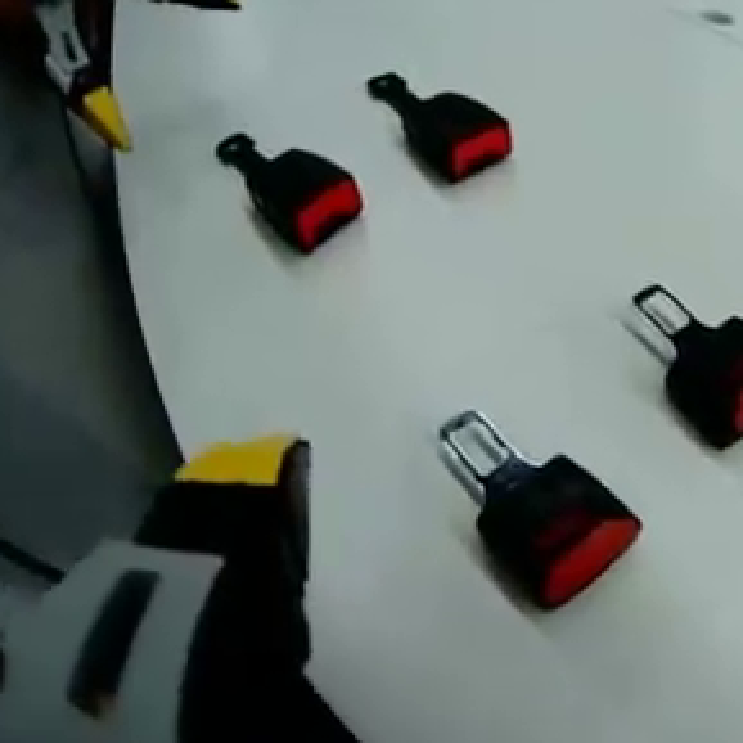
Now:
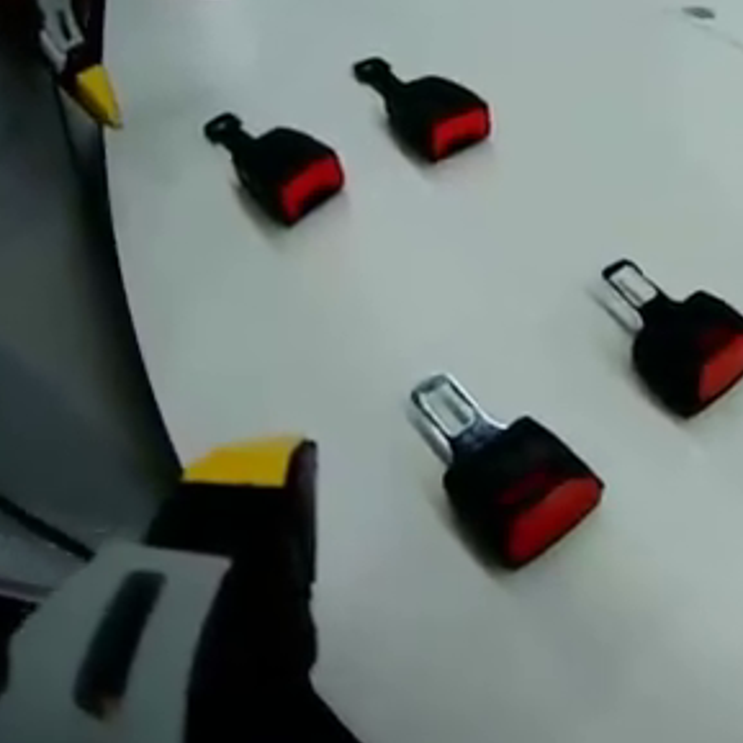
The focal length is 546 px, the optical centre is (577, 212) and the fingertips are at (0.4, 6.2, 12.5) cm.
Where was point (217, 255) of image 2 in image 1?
[232, 284]
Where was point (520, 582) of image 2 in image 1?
[556, 622]
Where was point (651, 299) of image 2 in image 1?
[684, 326]
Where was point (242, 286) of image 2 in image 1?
[259, 317]
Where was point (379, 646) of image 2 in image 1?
[396, 665]
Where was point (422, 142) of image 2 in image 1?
[442, 162]
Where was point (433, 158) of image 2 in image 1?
[453, 178]
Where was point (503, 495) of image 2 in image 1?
[539, 537]
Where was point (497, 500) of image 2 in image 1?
[534, 542]
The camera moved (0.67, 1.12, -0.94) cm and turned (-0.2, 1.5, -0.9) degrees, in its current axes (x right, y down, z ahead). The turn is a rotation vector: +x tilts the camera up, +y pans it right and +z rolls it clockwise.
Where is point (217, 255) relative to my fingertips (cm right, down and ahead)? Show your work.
Match in image 1: (232, 284)
Lens distortion: too large to triangulate
Depth ≈ 26.8 cm
Right of the camera ≈ -21.1 cm
Down from the camera ≈ 2.5 cm
Offset = (right, down, depth) − fingertips = (-21.1, 2.5, 26.8) − (0.4, 6.2, 12.5) = (-21.5, -3.7, 14.3) cm
Would the fingertips close on that exact spot? no
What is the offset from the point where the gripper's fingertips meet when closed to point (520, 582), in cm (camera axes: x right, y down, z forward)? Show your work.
Match in image 1: (556, 622)
Lens distortion: too large to triangulate
Depth ≈ 17.4 cm
Right of the camera ≈ -2.2 cm
Down from the camera ≈ 14.2 cm
Offset = (right, down, depth) − fingertips = (-2.2, 14.2, 17.4) − (0.4, 6.2, 12.5) = (-2.6, 8.0, 4.9) cm
Would the fingertips close on that exact spot? no
